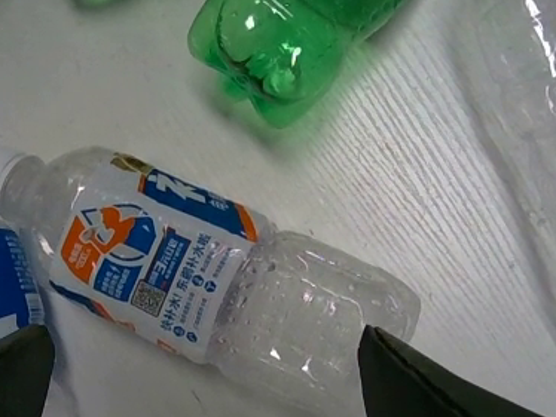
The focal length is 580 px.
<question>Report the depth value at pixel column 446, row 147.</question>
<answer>27.7 cm</answer>
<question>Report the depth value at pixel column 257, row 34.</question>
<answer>22.9 cm</answer>
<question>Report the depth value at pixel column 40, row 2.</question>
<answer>30.4 cm</answer>
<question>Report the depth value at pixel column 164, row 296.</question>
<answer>21.7 cm</answer>
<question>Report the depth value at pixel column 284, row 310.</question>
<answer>21.5 cm</answer>
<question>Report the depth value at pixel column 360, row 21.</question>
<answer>24.4 cm</answer>
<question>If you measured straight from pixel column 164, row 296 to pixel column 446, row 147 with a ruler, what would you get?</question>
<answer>14.7 cm</answer>
